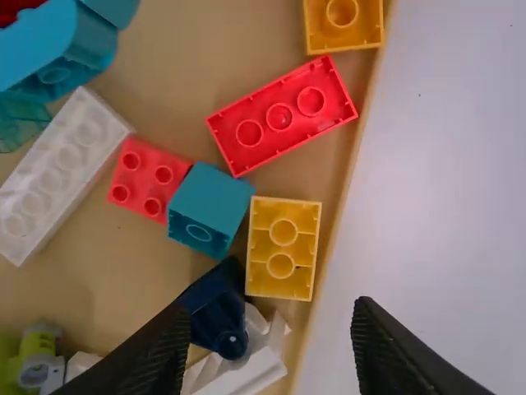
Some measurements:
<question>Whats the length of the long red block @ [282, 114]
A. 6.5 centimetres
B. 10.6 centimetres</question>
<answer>A</answer>
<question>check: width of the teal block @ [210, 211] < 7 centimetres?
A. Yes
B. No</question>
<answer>A</answer>
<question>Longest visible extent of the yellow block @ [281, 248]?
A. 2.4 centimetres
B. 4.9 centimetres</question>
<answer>B</answer>
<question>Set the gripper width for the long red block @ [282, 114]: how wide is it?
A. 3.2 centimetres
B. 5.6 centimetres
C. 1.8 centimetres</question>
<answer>A</answer>
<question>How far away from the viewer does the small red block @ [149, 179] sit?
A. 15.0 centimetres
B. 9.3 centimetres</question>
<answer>A</answer>
